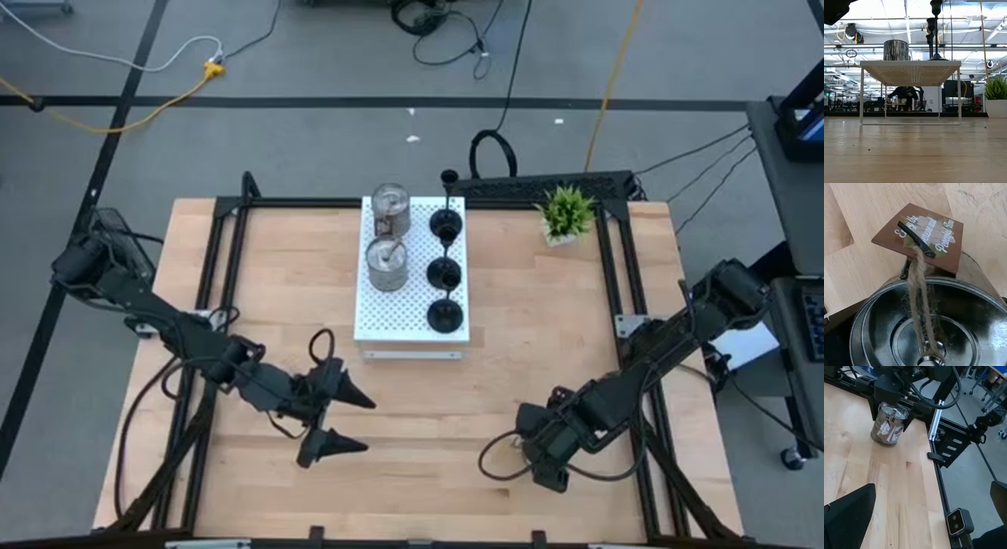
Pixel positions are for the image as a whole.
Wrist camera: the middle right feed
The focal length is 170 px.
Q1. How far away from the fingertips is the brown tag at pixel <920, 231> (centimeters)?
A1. 4.8

